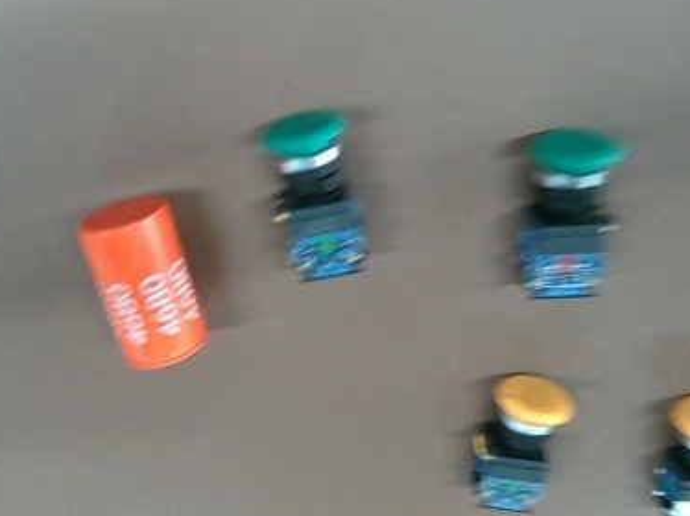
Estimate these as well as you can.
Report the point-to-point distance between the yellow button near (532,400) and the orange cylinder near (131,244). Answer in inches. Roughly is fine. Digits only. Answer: 9
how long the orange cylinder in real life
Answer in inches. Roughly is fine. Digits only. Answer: 4
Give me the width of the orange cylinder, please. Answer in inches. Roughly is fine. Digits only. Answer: 2
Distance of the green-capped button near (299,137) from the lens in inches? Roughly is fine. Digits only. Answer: 13
